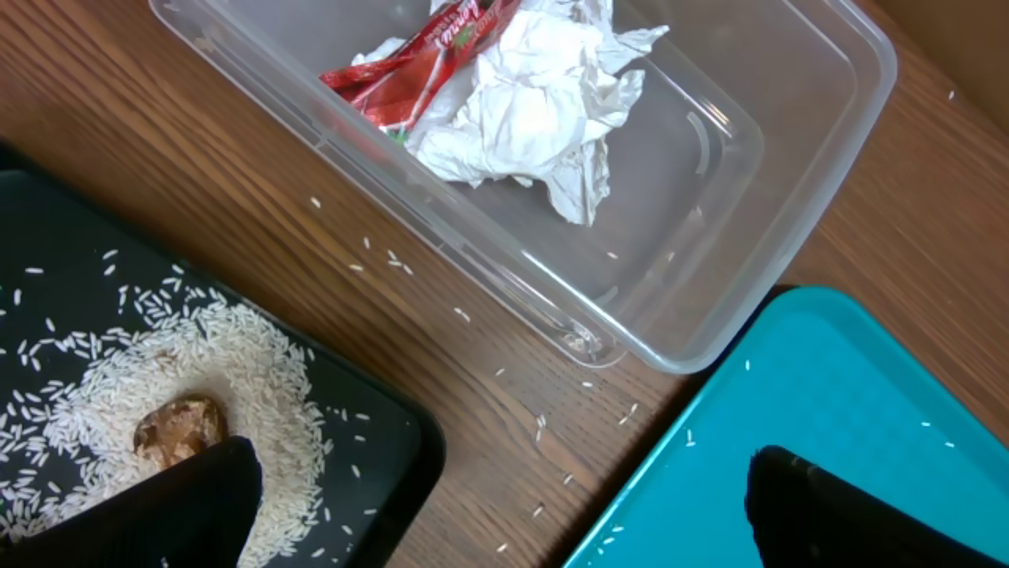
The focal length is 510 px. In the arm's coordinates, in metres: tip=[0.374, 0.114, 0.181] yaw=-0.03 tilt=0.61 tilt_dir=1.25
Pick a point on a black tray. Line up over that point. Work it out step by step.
Black tray: at (347, 474)
Where the gripper would land: (435, 390)
Gap right in the image ≈ -0.044 m
Gap up in the image ≈ -0.041 m
Image right, in the arm's axes = (cos(yaw), sin(yaw)) = (cos(-0.03), sin(-0.03)) = (1.000, -0.030)
Image up, in the arm's axes = (-sin(yaw), cos(yaw)) = (0.030, 1.000)
Move = gap right * image right + gap up * image up = -0.044 * (1.000, -0.030) + (-0.041) * (0.030, 1.000) = (-0.045, -0.040) m
Target = tip + move = (0.374, 0.114) + (-0.045, -0.040) = (0.329, 0.074) m
Distance to move = sqrt((-0.045)^2 + (-0.040)^2) = 0.060 m
Lined up to begin with (within 0.02 m)? 0.060 >= 0.02, so no
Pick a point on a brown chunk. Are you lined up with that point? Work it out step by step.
Brown chunk: at (177, 426)
Where the gripper would land: (435, 390)
Gap right in the image ≈ -0.122 m
Gap up in the image ≈ -0.015 m
Image right, in the arm's axes = (cos(yaw), sin(yaw)) = (cos(-0.03), sin(-0.03)) = (1.000, -0.030)
Image up, in the arm's axes = (-sin(yaw), cos(yaw)) = (0.030, 1.000)
Move = gap right * image right + gap up * image up = -0.122 * (1.000, -0.030) + (-0.015) * (0.030, 1.000) = (-0.122, -0.011) m
Target = tip + move = (0.374, 0.114) + (-0.122, -0.011) = (0.252, 0.103) m
Distance to move = sqrt((-0.122)^2 + (-0.011)^2) = 0.122 m
Lined up (within 0.02 m)? 0.122 >= 0.02, so no
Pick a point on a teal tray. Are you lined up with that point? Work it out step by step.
Teal tray: at (820, 411)
Where the gripper would land: (435, 390)
Gap right in the image ≈ 0.235 m
Gap up in the image ≈ -0.013 m
Image right, in the arm's axes = (cos(yaw), sin(yaw)) = (cos(-0.03), sin(-0.03)) = (1.000, -0.030)
Image up, in the arm's axes = (-sin(yaw), cos(yaw)) = (0.030, 1.000)
Move = gap right * image right + gap up * image up = 0.235 * (1.000, -0.030) + (-0.013) * (0.030, 1.000) = (0.235, -0.020) m
Target = tip + move = (0.374, 0.114) + (0.235, -0.020) = (0.609, 0.094) m
Distance to move = sqrt(0.235^2 + (-0.020)^2) = 0.236 m
Lined up (within 0.02 m)? 0.236 >= 0.02, so no
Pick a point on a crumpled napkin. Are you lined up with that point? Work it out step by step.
Crumpled napkin: at (536, 111)
Where the gripper would land: (435, 390)
Gap right in the image ≈ 0.043 m
Gap up in the image ≈ 0.140 m
Image right, in the arm's axes = (cos(yaw), sin(yaw)) = (cos(-0.03), sin(-0.03)) = (1.000, -0.030)
Image up, in the arm's axes = (-sin(yaw), cos(yaw)) = (0.030, 1.000)
Move = gap right * image right + gap up * image up = 0.043 * (1.000, -0.030) + 0.140 * (0.030, 1.000) = (0.047, 0.139) m
Target = tip + move = (0.374, 0.114) + (0.047, 0.139) = (0.421, 0.253) m
Distance to move = sqrt(0.047^2 + 0.139^2) = 0.147 m
Lined up (within 0.02 m)? 0.147 >= 0.02, so no
